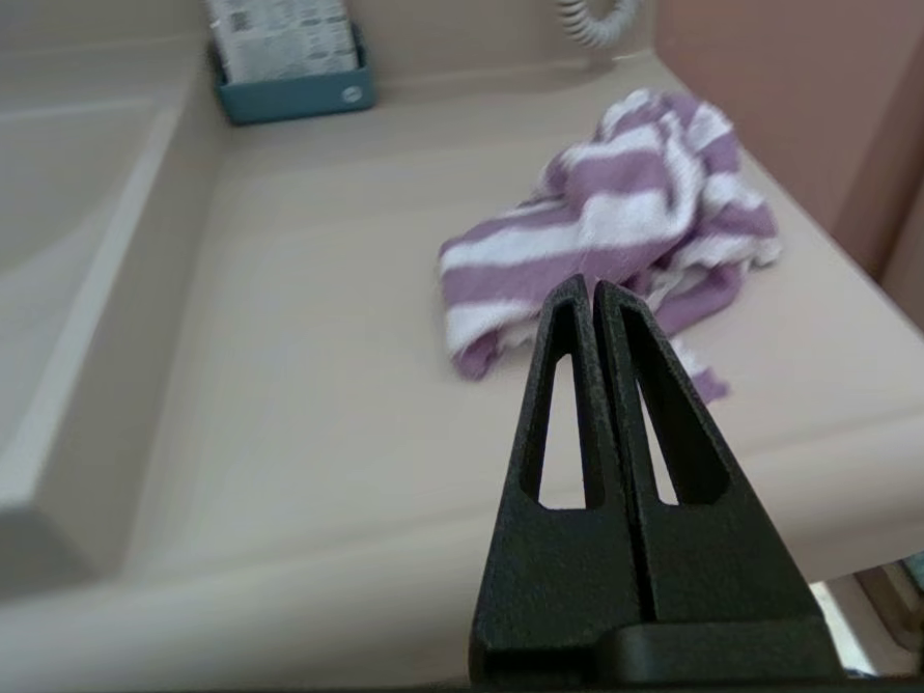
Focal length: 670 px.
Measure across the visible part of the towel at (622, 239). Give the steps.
True span: about 16.9 cm
Edges: (474, 226), (780, 253)
Apparent span = sqrt((780 - 474)^2 + (253 - 226)^2) = 307 px
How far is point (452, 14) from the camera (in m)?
0.501
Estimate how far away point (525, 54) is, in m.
0.528
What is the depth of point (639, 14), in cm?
48.3
